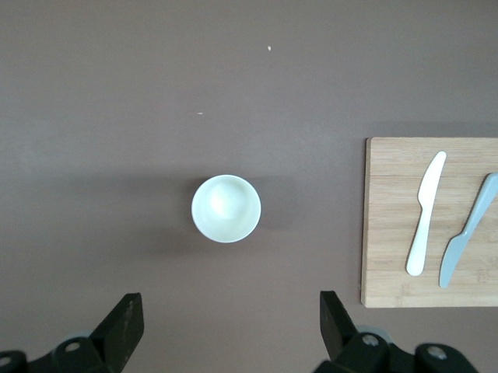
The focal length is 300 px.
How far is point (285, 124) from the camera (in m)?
0.410
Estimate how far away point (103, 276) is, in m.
0.416
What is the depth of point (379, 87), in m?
0.410
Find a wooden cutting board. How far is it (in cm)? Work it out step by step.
Pixel: (398, 161)
Endpoints: (429, 137), (429, 306)
Size in pixels = 306 - 137 = 169 px
Actual size ≈ 23.6 cm
Depth = focal length × actual size / size in pixels = 300 × 23.6 / 169 = 41.9 cm
